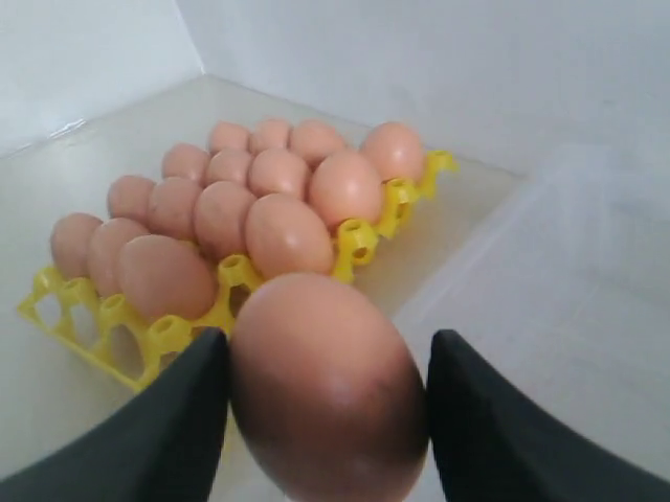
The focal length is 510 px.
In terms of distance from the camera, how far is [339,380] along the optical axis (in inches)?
3.72

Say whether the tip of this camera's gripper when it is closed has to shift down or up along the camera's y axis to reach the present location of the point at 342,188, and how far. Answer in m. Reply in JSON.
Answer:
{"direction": "up", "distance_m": 0.055}

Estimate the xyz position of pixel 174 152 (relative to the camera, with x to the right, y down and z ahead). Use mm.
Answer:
(-121, -59, 394)

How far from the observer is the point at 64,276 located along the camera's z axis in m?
0.325

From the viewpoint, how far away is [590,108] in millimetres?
297

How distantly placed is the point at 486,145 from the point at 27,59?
74.9 cm

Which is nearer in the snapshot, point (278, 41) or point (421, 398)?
point (421, 398)

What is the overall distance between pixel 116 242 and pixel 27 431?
11.1cm

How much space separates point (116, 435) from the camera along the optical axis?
2.96 inches

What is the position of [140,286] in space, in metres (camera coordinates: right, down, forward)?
(-0.096, 0.028, 0.258)

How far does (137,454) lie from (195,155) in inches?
13.39

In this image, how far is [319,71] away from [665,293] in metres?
0.411

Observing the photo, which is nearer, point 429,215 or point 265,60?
point 429,215

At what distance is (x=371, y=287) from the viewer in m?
0.309

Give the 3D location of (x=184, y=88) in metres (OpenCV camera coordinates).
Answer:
(-0.262, -0.248, 0.912)

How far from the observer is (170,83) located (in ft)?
3.061

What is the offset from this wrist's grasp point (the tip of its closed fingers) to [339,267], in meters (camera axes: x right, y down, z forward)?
(0.004, -0.011, 0.170)

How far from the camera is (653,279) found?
255 millimetres

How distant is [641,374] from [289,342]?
17.8cm

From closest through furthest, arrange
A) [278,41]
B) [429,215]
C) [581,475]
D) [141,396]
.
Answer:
[581,475], [141,396], [429,215], [278,41]

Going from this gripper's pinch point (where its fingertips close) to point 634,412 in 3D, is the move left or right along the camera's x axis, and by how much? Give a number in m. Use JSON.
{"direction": "right", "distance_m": 0.115}

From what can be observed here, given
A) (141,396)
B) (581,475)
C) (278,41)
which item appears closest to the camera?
(581,475)

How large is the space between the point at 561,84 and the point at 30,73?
2.660 feet

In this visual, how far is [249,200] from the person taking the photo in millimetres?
295

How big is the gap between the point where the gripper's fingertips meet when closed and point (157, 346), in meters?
0.142

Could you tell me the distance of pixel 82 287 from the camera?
0.300m
